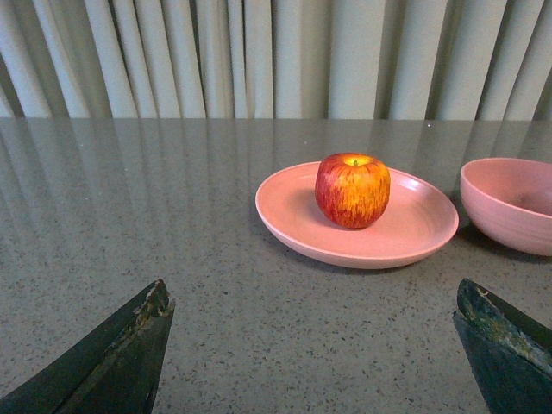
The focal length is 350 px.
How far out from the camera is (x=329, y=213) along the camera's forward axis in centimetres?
32.5

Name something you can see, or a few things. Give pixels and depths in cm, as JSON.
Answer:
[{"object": "shallow pink plate", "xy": [406, 228], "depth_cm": 33.5}, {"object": "deep pink bowl", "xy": [510, 208], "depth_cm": 26.8}]

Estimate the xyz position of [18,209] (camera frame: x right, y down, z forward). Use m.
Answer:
(-0.287, -0.003, 0.380)

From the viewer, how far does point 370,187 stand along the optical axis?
0.992ft

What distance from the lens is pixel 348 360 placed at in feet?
0.70

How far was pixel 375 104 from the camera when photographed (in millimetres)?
720

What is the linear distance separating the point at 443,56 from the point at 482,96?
122 mm

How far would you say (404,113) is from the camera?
71.1 cm

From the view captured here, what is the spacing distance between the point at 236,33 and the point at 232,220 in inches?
16.91

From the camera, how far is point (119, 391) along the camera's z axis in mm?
73

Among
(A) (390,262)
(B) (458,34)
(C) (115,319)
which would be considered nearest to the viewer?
(C) (115,319)

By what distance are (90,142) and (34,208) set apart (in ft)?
0.76

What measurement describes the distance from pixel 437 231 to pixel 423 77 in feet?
1.54

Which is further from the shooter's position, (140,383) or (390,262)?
(390,262)

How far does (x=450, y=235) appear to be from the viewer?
285mm

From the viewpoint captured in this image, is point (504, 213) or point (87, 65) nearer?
point (504, 213)

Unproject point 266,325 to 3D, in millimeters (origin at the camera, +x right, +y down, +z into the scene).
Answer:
(-7, 78, 237)

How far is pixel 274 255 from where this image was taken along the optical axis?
0.31 metres
